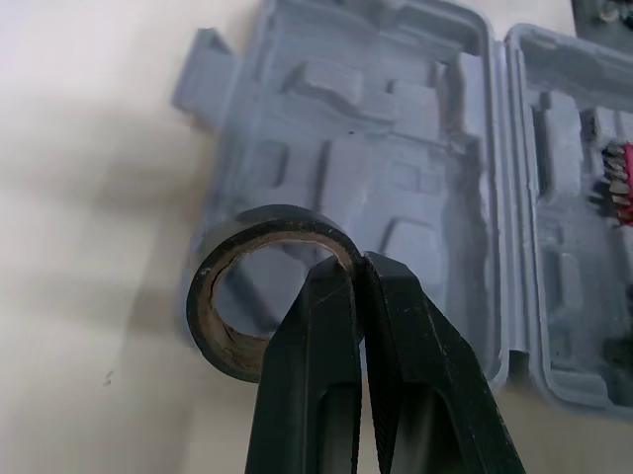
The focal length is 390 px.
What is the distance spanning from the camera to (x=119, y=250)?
14.5 cm

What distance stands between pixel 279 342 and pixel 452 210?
5.24 inches

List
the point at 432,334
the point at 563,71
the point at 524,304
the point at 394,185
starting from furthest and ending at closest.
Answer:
the point at 563,71, the point at 394,185, the point at 524,304, the point at 432,334

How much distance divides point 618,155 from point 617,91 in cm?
5.7

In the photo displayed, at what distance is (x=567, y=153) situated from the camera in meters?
0.195

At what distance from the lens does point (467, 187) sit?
181mm

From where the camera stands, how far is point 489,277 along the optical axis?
15.9cm

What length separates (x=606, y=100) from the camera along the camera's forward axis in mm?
230

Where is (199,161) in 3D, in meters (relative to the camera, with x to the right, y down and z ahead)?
(-0.050, -0.032, 0.167)

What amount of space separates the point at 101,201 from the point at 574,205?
0.718ft

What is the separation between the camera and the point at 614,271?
0.609 ft

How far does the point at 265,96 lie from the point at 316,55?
0.041m

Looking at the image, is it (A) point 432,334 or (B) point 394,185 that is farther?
(B) point 394,185

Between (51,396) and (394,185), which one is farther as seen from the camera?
(394,185)

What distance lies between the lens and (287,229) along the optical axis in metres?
0.079

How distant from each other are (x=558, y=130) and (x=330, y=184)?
0.131 metres

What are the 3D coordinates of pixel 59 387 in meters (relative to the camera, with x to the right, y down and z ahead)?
(-0.084, 0.050, 0.126)

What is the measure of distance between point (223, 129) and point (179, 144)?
0.029m

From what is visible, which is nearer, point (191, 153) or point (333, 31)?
point (191, 153)

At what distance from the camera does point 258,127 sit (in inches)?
6.59

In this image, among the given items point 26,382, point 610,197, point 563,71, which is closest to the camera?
point 26,382

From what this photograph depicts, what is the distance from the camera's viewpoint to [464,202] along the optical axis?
179mm

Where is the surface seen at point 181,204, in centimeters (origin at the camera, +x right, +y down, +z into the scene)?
(-5.4, -1.2, 15.7)
